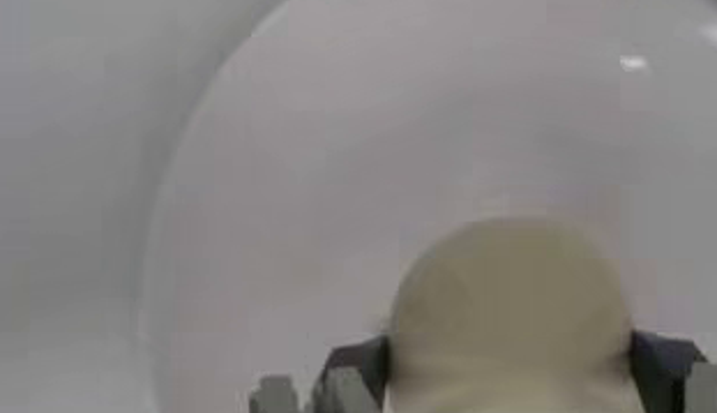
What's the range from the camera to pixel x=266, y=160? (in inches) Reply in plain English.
About 12.7 inches.

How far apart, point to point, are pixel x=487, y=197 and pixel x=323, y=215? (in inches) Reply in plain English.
Close to 2.9 inches.

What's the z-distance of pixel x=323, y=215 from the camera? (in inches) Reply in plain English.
Around 13.0 inches.

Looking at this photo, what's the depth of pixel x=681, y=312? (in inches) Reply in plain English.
About 13.7 inches.

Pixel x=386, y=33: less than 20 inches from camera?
Yes

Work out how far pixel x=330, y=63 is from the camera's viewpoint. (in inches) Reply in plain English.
It's 12.7 inches away.

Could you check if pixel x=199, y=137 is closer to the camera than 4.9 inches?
No

